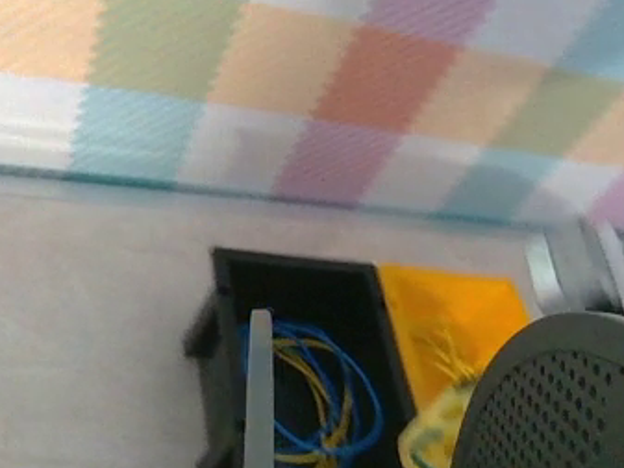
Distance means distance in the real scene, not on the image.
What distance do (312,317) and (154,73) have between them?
204 mm

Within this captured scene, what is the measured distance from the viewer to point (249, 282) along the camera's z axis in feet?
1.562

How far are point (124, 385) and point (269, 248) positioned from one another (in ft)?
0.584

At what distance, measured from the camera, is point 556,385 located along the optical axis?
5.99 inches

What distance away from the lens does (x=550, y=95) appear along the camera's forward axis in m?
0.635

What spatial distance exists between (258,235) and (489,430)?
421mm

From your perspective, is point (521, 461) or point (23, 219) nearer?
point (521, 461)

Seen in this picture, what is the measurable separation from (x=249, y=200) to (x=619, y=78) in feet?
1.069

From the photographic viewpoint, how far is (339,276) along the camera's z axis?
1.625 feet

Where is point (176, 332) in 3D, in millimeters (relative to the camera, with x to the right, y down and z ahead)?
(-95, 69, 501)

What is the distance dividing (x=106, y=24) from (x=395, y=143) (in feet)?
0.865

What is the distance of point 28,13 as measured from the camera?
0.453 meters

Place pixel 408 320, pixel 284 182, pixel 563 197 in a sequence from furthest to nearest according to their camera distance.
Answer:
pixel 563 197 > pixel 284 182 > pixel 408 320

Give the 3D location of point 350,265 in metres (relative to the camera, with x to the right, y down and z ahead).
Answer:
(0.026, 0.022, 0.498)

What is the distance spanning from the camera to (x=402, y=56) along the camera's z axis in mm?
559

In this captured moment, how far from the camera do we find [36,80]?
49.2cm

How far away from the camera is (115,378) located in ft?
1.505

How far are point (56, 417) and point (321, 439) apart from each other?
0.172 meters

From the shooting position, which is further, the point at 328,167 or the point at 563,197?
the point at 563,197

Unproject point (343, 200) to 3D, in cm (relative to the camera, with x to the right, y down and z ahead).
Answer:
(2.8, -2.9, 67.8)

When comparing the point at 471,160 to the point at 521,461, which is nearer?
the point at 521,461

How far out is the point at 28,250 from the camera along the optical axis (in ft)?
1.614

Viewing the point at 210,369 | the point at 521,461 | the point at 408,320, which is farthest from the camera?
the point at 408,320
